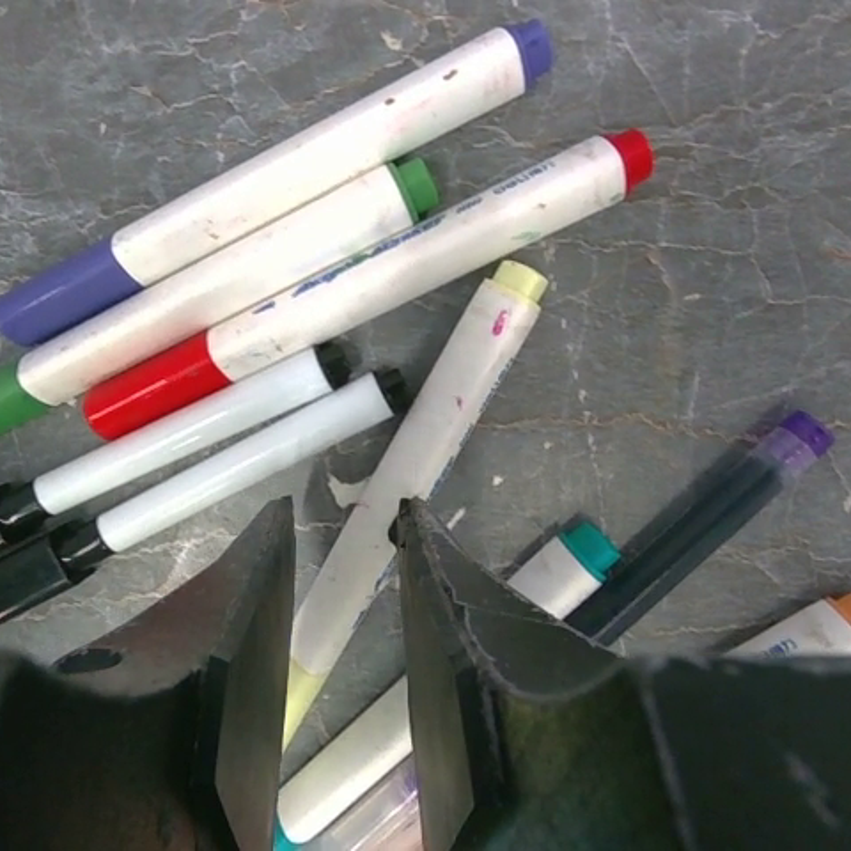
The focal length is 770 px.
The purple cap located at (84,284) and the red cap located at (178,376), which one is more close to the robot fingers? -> The fingertips lie closer to one of the purple cap located at (84,284) and the red cap located at (178,376): the red cap.
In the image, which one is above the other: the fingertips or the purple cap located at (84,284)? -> The purple cap located at (84,284) appears above the fingertips in the image.
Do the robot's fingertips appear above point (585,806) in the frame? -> Yes.
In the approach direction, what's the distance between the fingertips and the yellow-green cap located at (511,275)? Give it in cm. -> To be level with the yellow-green cap located at (511,275), the gripper must still advance 3.6 cm.
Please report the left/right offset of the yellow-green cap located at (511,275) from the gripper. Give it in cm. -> To be in line with the yellow-green cap located at (511,275), the fingertips should slide 3.2 cm to the right.
